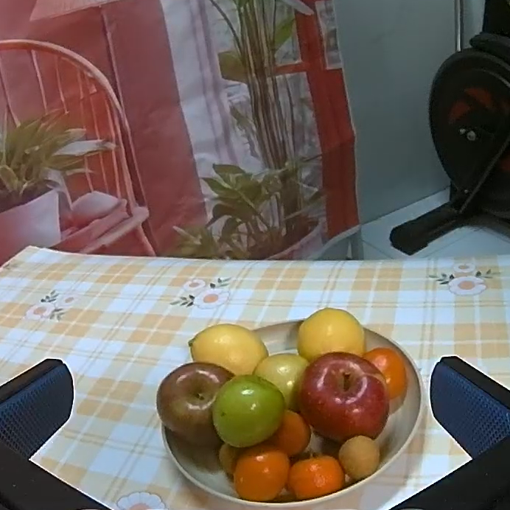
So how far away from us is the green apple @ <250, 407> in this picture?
32.8 centimeters.

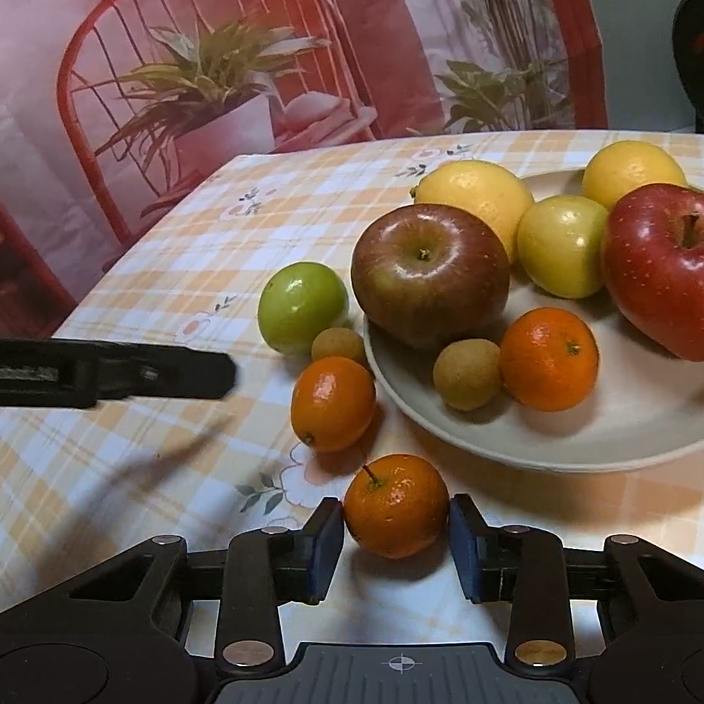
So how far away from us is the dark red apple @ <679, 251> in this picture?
14.3 centimeters.

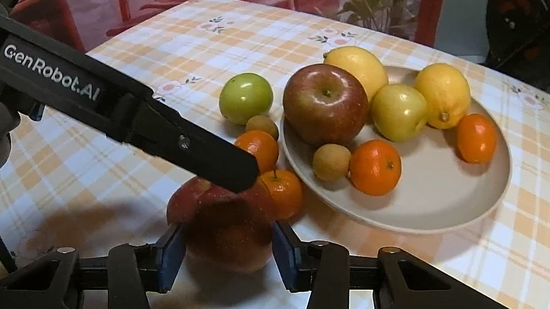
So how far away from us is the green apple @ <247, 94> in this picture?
27.1 centimeters.

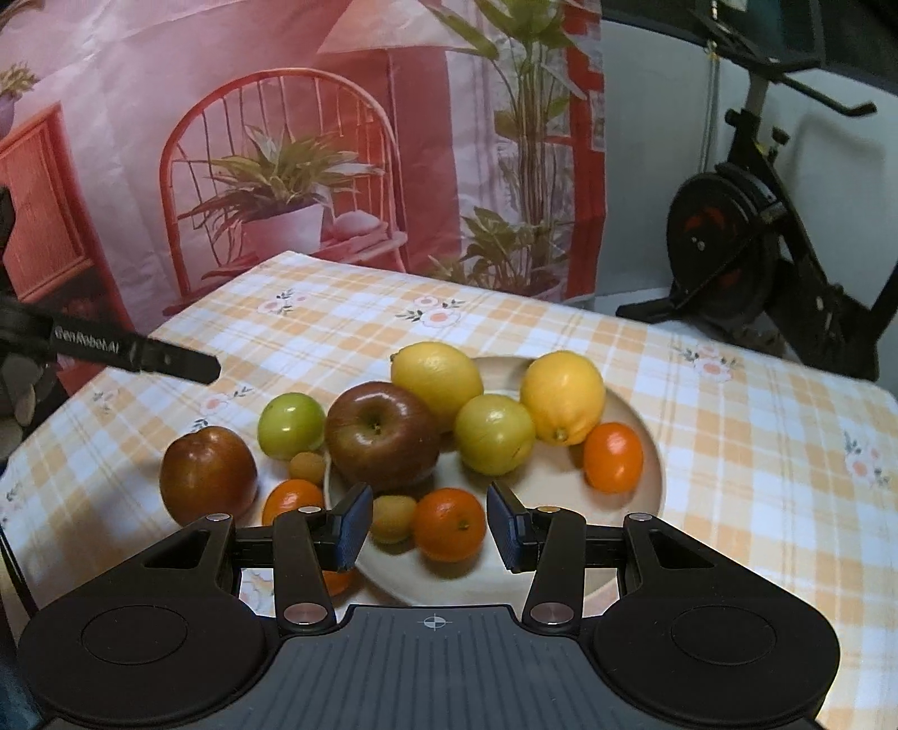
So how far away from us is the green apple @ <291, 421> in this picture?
25.6 centimeters.

